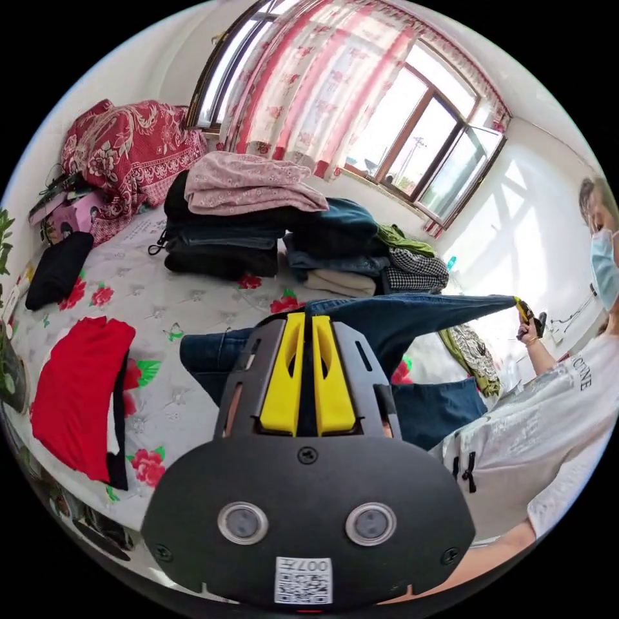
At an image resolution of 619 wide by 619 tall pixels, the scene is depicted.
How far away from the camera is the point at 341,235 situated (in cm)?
44.1

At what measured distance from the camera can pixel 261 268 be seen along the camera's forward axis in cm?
50.7

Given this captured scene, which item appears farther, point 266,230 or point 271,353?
point 266,230

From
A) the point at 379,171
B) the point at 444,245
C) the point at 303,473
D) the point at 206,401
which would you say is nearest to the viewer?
the point at 303,473

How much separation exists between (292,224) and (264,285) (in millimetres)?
193

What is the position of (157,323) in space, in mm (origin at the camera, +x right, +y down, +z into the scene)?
(-341, 20, 316)

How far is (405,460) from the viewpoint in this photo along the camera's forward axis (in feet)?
0.138

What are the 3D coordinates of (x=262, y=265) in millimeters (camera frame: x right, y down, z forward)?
(-142, -143, 503)

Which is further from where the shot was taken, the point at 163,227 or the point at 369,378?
the point at 163,227

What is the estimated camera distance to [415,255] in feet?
1.688

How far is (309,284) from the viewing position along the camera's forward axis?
572 millimetres

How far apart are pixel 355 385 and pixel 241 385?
0.050 m

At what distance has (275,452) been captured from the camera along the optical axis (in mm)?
46

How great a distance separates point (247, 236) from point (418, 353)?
70.5 cm

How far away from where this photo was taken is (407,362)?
0.555 m

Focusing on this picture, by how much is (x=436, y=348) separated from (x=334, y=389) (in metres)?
0.841

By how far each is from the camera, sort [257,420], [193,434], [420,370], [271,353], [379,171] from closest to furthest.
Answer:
1. [257,420]
2. [271,353]
3. [193,434]
4. [420,370]
5. [379,171]

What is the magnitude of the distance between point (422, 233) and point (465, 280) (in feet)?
2.433

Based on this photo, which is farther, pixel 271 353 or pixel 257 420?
pixel 271 353

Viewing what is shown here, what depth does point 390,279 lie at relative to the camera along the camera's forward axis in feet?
1.862

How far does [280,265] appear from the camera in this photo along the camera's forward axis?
599mm

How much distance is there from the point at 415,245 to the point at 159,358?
0.761 m

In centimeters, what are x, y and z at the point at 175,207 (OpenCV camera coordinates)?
(-29.2, -23.0, 28.1)
